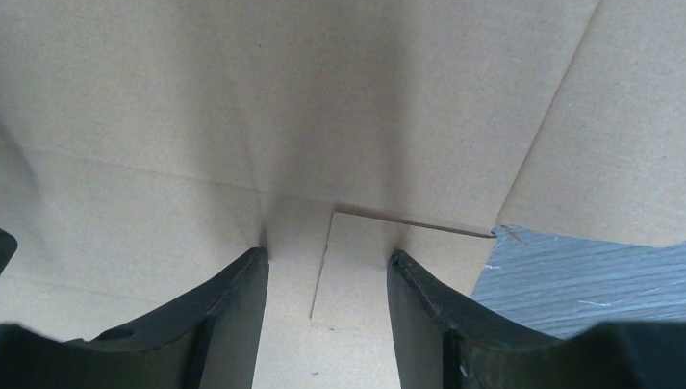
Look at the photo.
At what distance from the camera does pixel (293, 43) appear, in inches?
4.5
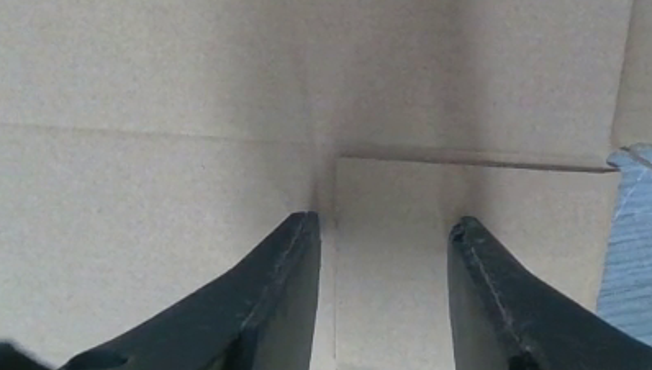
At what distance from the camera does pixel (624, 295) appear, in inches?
6.0
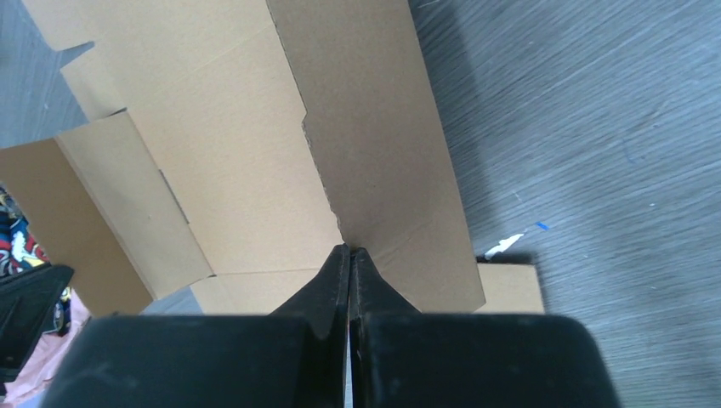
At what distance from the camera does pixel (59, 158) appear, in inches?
11.8
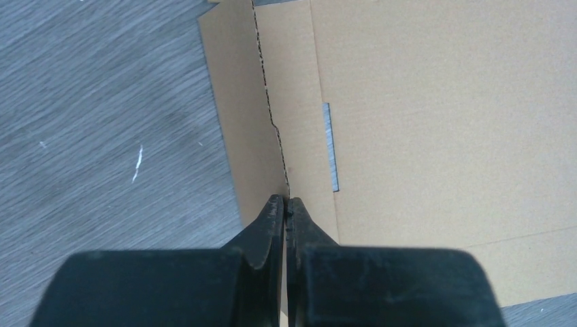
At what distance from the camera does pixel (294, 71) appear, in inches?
7.1
